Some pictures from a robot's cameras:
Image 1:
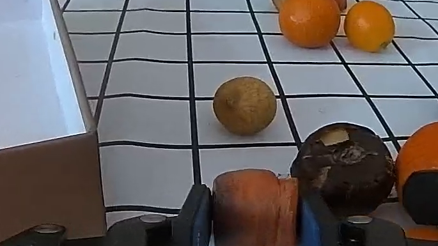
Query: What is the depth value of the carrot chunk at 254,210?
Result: 13.5 centimeters
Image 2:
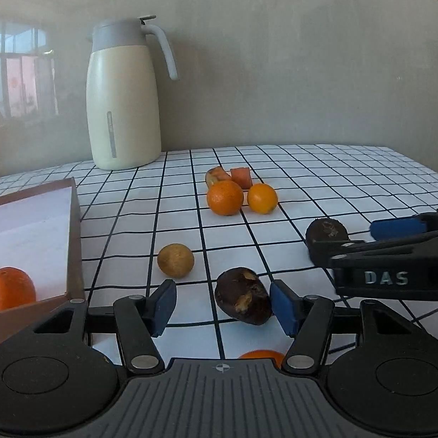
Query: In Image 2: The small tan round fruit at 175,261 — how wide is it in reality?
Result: 2.8 centimeters
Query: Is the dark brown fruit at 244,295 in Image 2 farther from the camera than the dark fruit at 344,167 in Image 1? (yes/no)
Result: No
